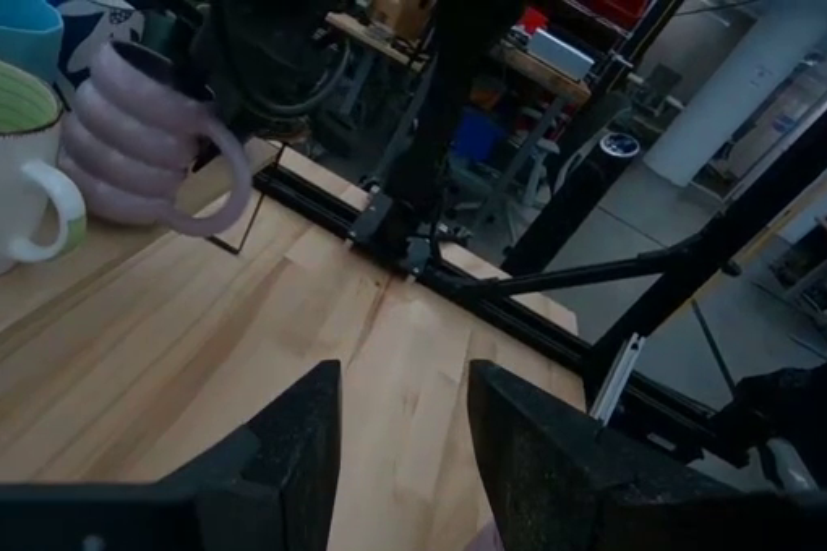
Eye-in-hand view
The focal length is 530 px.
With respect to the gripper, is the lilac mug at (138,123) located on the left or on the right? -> left
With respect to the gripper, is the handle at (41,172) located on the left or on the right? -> left
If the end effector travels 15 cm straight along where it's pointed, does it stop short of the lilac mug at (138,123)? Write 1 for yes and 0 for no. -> 1
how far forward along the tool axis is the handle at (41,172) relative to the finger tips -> about 16.5 cm
